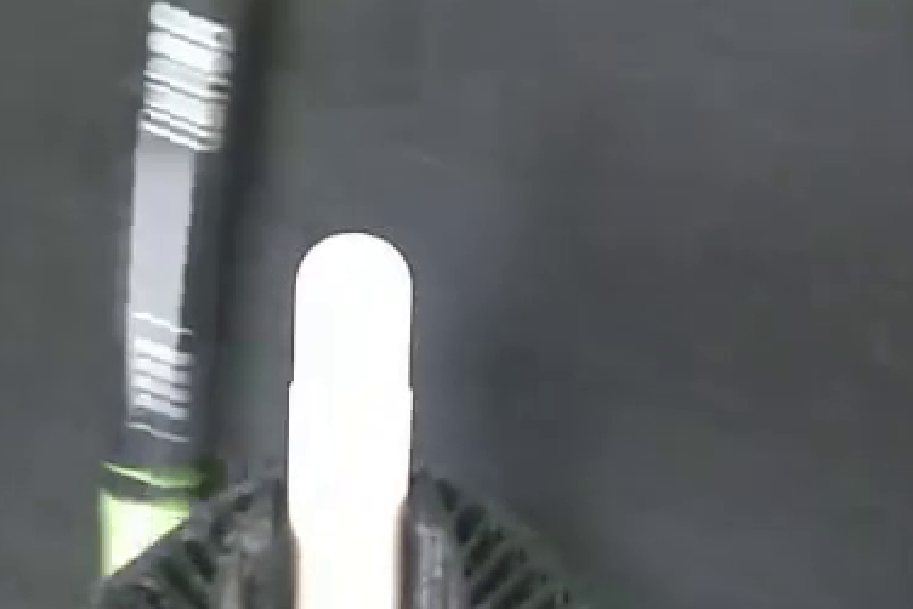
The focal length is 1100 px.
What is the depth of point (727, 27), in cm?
14.2
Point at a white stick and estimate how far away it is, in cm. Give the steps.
Pixel: (353, 384)
Edge pixels: (294, 597), (399, 599)
Size in the image = √((399 − 294)² + (599 − 597)²) = 105 px
Actual size ≈ 1.2 cm
Distance = focal length × actual size ÷ size in the image = 1100 × 1.2 ÷ 105 = 12.6 cm
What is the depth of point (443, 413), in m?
0.159
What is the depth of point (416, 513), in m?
0.123
